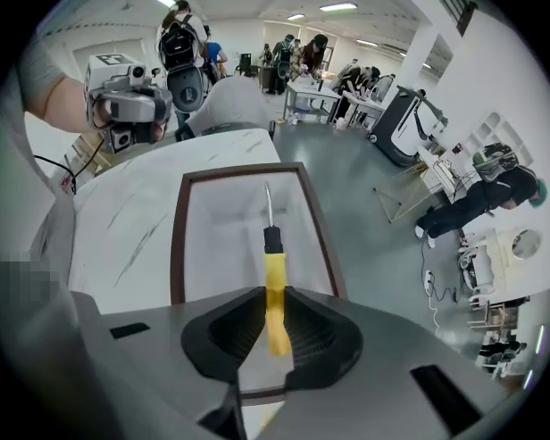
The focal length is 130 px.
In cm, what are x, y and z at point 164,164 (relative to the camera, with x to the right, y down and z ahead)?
(-25.9, -13.0, 25.3)

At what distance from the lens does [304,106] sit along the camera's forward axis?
1600mm

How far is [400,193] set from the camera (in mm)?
1323

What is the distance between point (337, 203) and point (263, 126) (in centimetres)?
88.9

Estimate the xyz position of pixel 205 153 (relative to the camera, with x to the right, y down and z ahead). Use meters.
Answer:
(-0.157, -0.150, 0.270)

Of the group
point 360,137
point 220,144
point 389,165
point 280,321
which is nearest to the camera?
point 280,321

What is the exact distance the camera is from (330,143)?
156.0cm

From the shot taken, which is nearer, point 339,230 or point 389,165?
point 339,230

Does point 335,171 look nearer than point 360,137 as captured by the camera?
Yes

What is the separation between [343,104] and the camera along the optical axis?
71.20 inches

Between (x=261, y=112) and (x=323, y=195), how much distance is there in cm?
84.6

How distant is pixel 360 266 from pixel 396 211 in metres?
0.865

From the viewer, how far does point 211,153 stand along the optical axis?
0.271m

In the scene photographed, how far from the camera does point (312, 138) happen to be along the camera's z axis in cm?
155.6

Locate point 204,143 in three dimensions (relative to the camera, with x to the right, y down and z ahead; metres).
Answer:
(-0.176, -0.190, 0.286)

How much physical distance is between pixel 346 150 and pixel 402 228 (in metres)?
1.162

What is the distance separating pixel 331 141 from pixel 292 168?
191.2 centimetres

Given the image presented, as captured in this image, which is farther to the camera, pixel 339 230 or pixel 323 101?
pixel 323 101

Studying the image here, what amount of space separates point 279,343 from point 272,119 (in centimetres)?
76.5

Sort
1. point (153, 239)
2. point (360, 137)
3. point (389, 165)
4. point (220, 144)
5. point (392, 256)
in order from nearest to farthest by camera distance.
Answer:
point (153, 239) < point (220, 144) < point (392, 256) < point (389, 165) < point (360, 137)

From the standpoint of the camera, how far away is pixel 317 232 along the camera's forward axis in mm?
115

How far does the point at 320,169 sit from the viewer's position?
52.02 inches

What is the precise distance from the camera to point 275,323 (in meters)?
0.095
